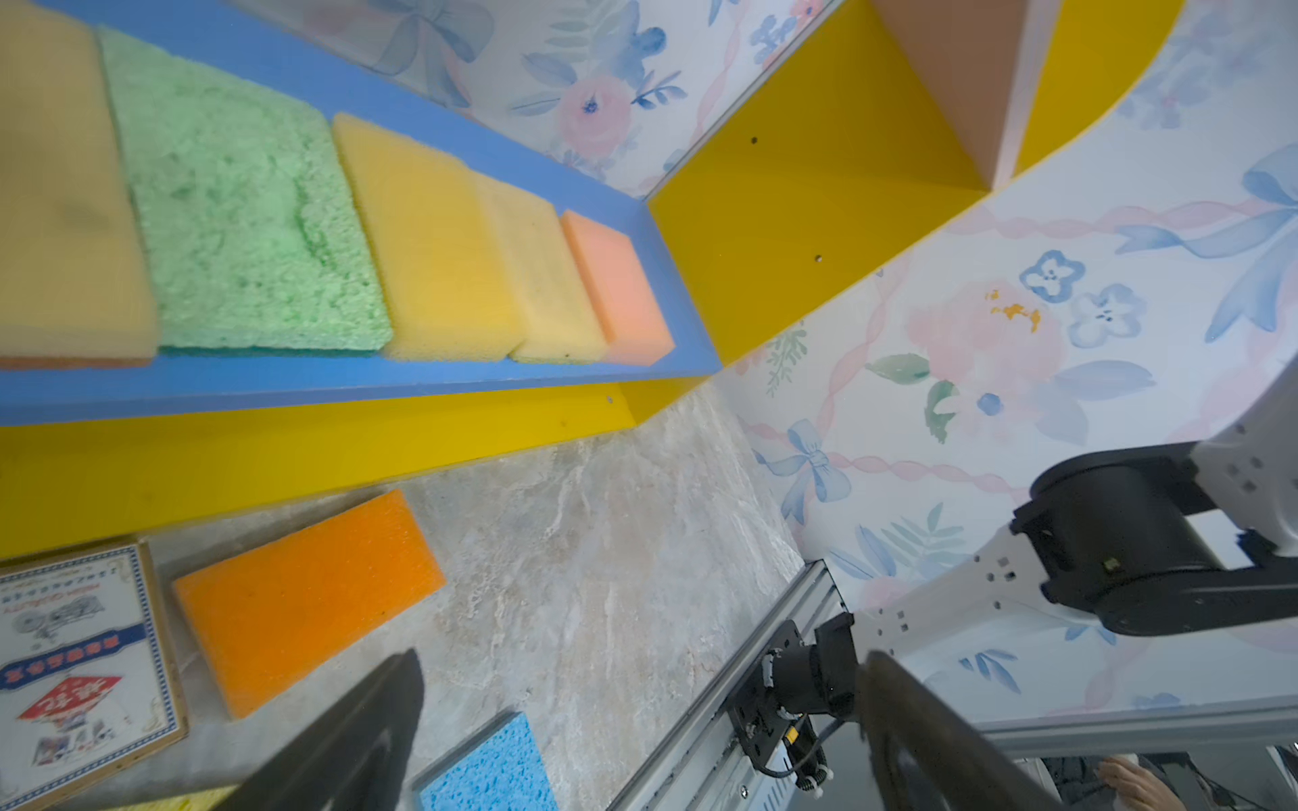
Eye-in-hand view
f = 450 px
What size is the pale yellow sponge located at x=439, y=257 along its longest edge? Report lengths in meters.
0.113 meters.
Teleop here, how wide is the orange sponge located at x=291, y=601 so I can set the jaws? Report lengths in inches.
2.6 inches.
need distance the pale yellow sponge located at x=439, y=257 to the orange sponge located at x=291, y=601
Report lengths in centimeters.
19.1 centimeters.
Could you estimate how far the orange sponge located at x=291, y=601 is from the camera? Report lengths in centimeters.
24.6 centimeters.
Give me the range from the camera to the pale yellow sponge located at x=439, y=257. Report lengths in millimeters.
218 millimeters.
